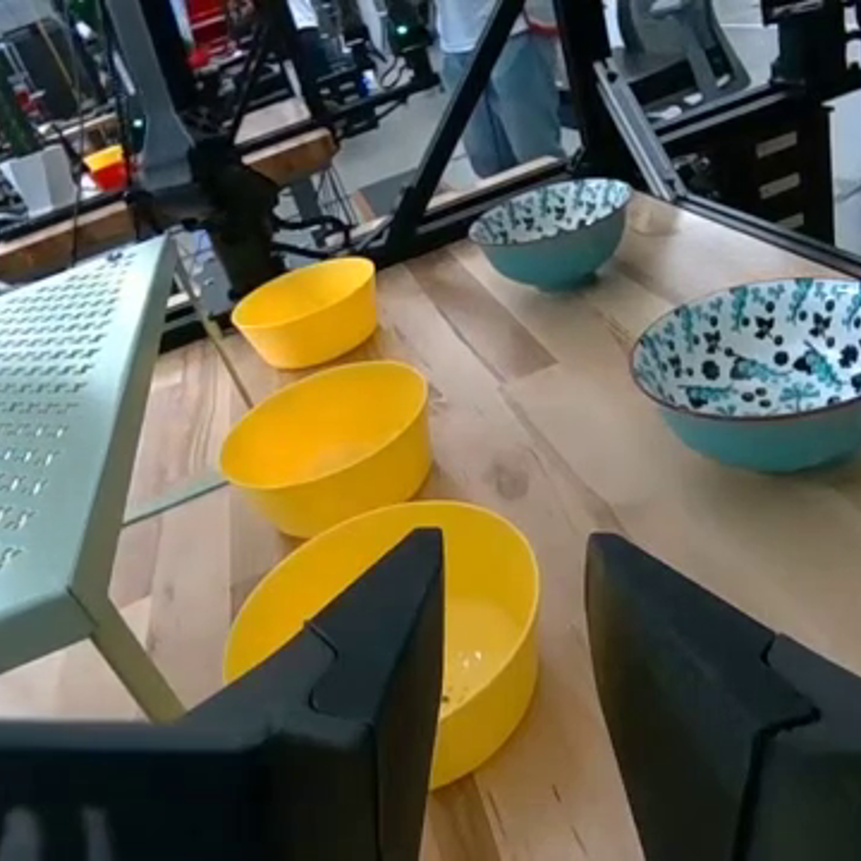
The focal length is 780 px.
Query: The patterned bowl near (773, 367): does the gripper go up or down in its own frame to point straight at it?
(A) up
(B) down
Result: B
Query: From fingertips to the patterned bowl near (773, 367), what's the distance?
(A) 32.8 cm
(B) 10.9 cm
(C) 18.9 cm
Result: A
